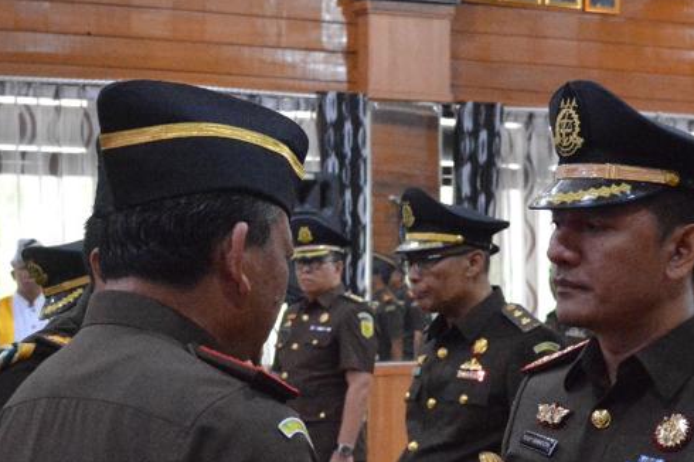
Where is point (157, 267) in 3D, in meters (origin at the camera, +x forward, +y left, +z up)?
(1.61, 0.21, -0.04)

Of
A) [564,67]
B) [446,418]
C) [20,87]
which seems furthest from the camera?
[564,67]

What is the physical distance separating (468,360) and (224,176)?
2724 millimetres

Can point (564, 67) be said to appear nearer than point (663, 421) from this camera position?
No

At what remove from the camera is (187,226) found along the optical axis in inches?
62.9

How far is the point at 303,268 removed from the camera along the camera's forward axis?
6.65 meters

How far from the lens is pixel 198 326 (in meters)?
1.61

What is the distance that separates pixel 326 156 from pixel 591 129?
24.2 feet

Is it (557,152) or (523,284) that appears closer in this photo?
(557,152)

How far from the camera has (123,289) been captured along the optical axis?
5.35 feet

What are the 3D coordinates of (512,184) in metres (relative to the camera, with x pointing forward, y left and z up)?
(10.01, -1.13, 0.31)

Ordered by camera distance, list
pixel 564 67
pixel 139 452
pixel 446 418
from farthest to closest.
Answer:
pixel 564 67 → pixel 446 418 → pixel 139 452

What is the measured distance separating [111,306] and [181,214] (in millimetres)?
132

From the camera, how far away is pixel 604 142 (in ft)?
6.69

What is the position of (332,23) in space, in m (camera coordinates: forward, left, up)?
(9.74, 0.10, 1.37)

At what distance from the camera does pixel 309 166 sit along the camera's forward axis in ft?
30.9

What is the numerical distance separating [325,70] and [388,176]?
827 mm

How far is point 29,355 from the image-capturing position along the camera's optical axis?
250 centimetres

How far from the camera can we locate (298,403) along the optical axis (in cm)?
661

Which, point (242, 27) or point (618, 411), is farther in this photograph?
point (242, 27)

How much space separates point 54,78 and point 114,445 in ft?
25.3

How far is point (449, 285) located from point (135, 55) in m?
5.15

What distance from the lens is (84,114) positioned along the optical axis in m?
8.97
